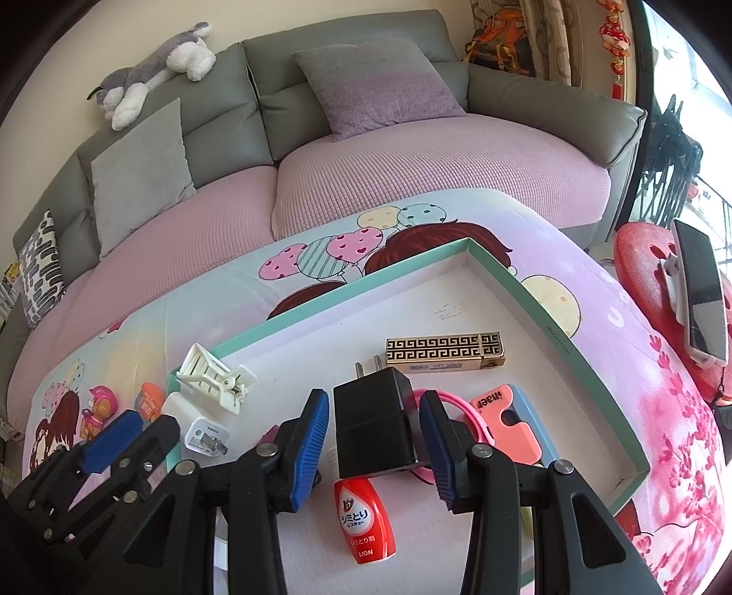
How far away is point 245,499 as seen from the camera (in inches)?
2.22

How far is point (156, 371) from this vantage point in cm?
24.5

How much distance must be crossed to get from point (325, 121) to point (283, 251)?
2.053ft

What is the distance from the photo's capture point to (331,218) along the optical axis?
412 millimetres

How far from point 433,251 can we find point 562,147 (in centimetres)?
59.8

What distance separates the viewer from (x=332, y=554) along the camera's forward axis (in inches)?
5.07

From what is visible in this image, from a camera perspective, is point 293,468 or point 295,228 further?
point 295,228

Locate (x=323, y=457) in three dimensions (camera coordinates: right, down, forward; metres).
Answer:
(-0.031, 0.088, 0.170)

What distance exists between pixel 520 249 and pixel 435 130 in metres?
0.497

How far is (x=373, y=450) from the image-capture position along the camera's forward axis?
0.119m

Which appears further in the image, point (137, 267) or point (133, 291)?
point (137, 267)

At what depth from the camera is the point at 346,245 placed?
0.301 m

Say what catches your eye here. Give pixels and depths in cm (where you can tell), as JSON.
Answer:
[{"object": "black power adapter", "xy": [375, 425], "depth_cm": 12.4}, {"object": "red stool", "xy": [649, 274]}, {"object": "red bottle", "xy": [363, 522], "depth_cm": 12.3}, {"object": "stand", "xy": [674, 283]}, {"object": "gold patterned box", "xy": [444, 352], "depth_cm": 18.3}, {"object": "pink-and-blue cutter", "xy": [512, 425], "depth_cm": 13.9}]

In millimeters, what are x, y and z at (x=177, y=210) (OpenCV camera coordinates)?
(-513, -300, 572)

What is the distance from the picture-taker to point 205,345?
252 millimetres

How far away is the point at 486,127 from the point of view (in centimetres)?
54.5

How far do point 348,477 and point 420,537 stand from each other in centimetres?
6.7

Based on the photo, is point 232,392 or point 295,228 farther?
point 295,228
